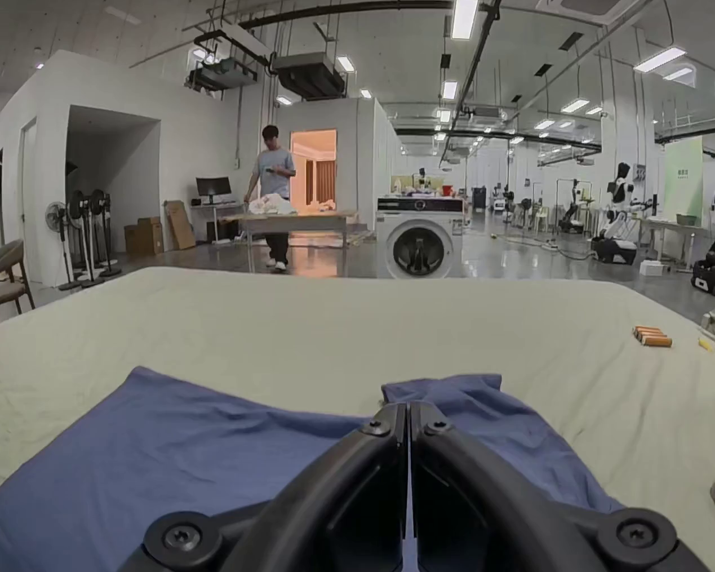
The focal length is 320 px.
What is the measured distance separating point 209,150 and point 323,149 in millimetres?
2629

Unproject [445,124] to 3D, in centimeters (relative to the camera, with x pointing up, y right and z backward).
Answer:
(422.1, 219.1, -739.3)

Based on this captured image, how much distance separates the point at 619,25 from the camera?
2.851 meters

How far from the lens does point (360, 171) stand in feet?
22.273

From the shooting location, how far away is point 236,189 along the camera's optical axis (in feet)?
21.738

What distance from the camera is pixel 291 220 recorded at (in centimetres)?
218.3

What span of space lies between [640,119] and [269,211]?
7.514 meters

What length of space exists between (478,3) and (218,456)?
469.4 cm

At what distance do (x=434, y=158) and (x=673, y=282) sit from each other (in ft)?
20.492

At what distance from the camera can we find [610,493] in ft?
0.709

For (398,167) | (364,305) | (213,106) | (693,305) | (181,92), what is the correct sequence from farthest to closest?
(398,167) > (213,106) > (181,92) > (693,305) > (364,305)

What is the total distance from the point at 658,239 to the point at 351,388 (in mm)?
6822

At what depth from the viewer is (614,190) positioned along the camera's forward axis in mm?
3540

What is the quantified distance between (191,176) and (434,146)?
5.745 m

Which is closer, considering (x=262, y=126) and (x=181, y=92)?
(x=181, y=92)

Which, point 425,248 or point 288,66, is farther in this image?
point 288,66

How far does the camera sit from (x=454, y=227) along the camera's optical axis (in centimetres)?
202.9

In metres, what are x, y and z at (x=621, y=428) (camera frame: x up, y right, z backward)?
(-0.201, 0.338, -0.298)

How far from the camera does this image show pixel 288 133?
6869mm

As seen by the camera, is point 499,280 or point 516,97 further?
point 516,97

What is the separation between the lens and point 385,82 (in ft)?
26.236

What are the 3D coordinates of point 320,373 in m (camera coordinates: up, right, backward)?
(-0.146, -0.065, -0.528)

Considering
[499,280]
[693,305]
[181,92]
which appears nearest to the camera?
[499,280]
